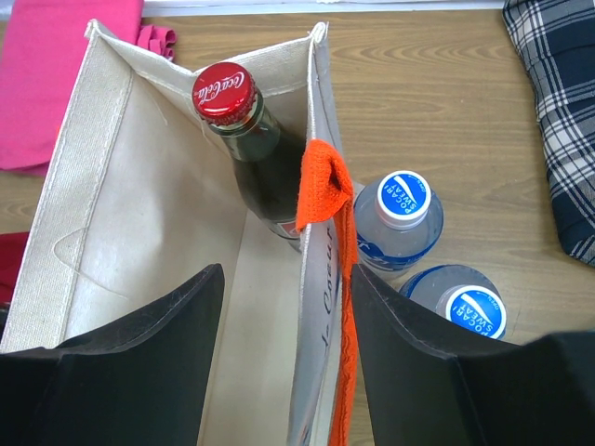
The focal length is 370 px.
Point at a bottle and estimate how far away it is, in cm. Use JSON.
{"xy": [456, 292], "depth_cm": 18.7}
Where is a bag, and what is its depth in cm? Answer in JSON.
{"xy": [141, 208], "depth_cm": 24.1}
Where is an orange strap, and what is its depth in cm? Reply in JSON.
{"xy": [325, 188], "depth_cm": 16.0}
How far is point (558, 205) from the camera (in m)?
0.356
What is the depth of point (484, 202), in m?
0.394
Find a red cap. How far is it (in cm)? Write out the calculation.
Pixel: (224, 90)
Edge pixels: (201, 116), (247, 70)
Apparent span = sqrt((247 - 201)^2 + (116 - 70)^2) = 65 px
Actual span: about 2.7 cm
Depth = focal length * actual span / apparent span = 370 * 2.7 / 65 = 15.4 cm
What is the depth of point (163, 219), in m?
0.263
